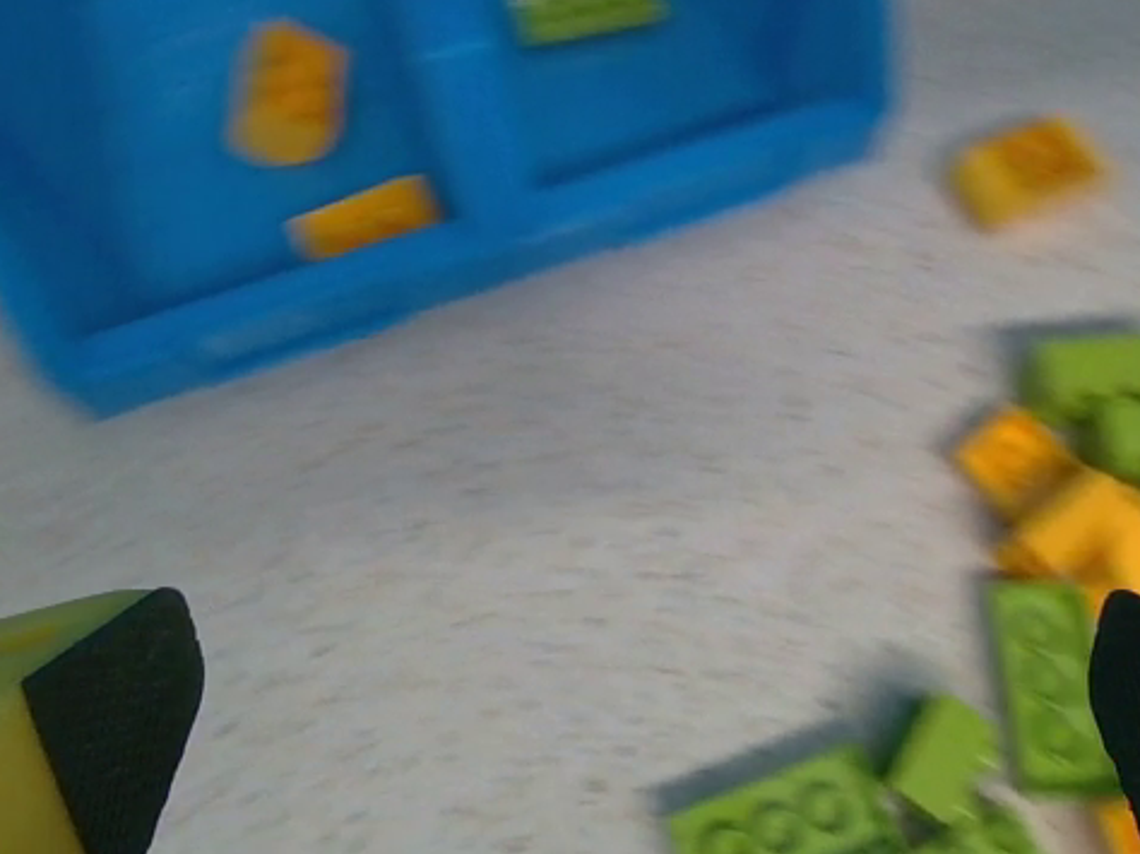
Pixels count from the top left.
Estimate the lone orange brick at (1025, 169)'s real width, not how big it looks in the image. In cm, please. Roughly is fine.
About 4 centimetres
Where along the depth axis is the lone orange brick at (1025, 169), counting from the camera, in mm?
About 380 millimetres
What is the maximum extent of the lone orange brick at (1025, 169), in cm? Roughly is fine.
About 6 centimetres
